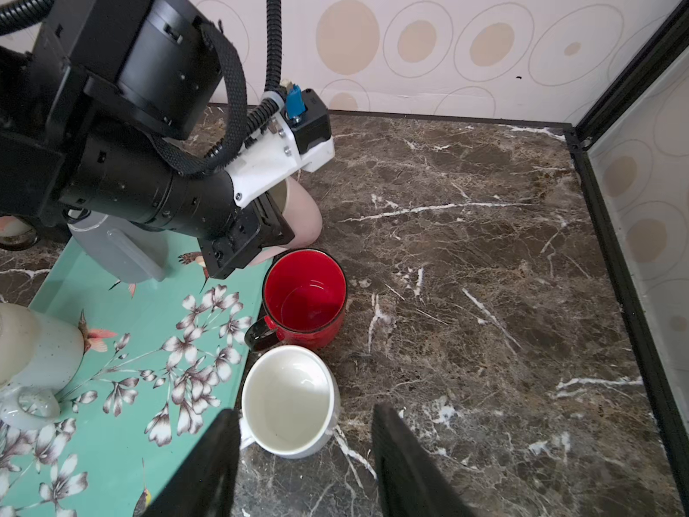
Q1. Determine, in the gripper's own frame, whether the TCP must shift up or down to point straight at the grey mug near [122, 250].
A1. In gripper coordinates, pointing straight at the grey mug near [122, 250] requires the gripper to move down.

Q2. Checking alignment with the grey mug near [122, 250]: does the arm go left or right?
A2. Going by the photo, left.

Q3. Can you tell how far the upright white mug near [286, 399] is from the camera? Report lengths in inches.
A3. The depth is 10.2 in.

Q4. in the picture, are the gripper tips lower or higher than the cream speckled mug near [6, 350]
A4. The gripper tips are lower in the picture.

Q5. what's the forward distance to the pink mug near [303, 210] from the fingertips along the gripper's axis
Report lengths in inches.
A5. 10.8 in from the fingertips.

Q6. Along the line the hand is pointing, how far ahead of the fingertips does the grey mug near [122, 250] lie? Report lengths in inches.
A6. 9.7 in from the fingertips.

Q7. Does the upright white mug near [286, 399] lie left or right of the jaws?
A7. Left, judging by the image.

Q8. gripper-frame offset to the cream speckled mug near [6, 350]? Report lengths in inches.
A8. Go 11.5 in to the left, 4.4 in down and 5.8 in forward.

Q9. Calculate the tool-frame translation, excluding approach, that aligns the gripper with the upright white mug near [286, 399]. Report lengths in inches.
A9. Aligning the claw with the upright white mug near [286, 399] in the tool frame takes 0.7 in to the left and 5.3 in down.

